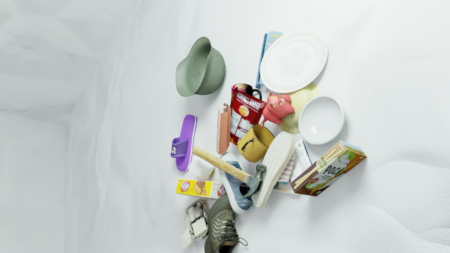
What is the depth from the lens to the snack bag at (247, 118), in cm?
114.4
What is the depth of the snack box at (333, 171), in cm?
86.6
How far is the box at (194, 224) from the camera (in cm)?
129.9
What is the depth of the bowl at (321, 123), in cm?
94.4
